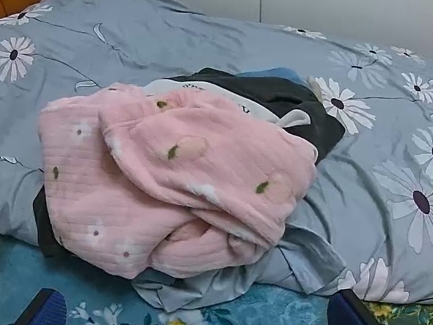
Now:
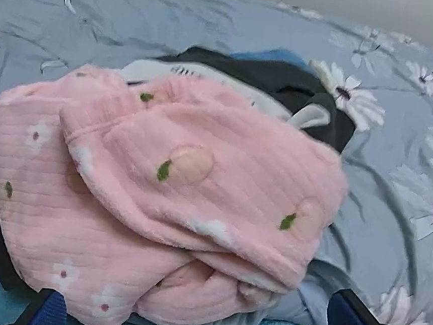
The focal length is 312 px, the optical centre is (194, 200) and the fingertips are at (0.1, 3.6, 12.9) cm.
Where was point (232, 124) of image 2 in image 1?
[221, 120]
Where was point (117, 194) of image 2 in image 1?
[138, 169]
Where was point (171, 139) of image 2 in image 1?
[177, 131]
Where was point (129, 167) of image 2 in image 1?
[147, 151]
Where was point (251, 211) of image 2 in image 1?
[233, 178]
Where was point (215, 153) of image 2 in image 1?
[207, 140]
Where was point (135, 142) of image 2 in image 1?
[152, 134]
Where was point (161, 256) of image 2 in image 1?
[169, 213]
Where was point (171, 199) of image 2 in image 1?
[176, 171]
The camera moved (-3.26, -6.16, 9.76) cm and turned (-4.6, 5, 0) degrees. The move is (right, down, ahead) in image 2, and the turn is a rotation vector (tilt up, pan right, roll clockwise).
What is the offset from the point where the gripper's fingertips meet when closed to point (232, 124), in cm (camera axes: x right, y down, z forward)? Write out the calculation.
Match in image 1: (221, 120)
Lens distortion: small
Without the rotation = (221, 120) rotated by (4.6, -5, 0) degrees = (194, 93)
Parallax in x = 194 - 232 = -38 px
Pixels from centre = 194 - 194 = 0 px
Depth = (focal length * move right - pixels from centre * move ahead) / parallax = (312 * (-3.26) - 0 * 9.76) / (-38) = (-1017.12 - 0) / (-38) = -1017.12 / (-38) = 26.8 cm
Right of the camera ≈ 3.4 cm
Down from the camera ≈ -6.7 cm
From the fingertips = (right, down, depth) - fingertips = (3.4, -6.7, 26.8) - (0.1, 3.6, 12.9) = (3.3, -10.3, 13.9) cm
Would closing now pinch that exact spot? no
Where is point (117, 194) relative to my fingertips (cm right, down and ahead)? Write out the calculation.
Match in image 1: (138, 169)
Lens distortion: small
Without the rotation = (138, 169) rotated by (4.6, -5, 0) degrees = (109, 143)
Parallax in y = 143 - 194 = -51 px
Pixels from centre = 143 - 200 = -57 px
Depth = (focal length * move down - pixels from centre * move ahead) / parallax = (312 * (-6.16) - (-57) * 9.76) / (-51) = (-1921.92 - (-556.32)) / (-51) = -1365.6 / (-51) = 26.8 cm
Right of the camera = (x - centre x) * depth / focal length = (117 - 194) * 26.8 / 312 = -6.6 cm
Down from the camera = (y - centre y) * depth / focal length = (194 - 200) * 26.8 / 312 = -0.5 cm
From the fingertips = (right, down, depth) - fingertips = (-6.6, -0.5, 26.8) - (0.1, 3.6, 12.9) = (-6.7, -4.1, 13.9) cm
Would closing now pinch that exact spot? no
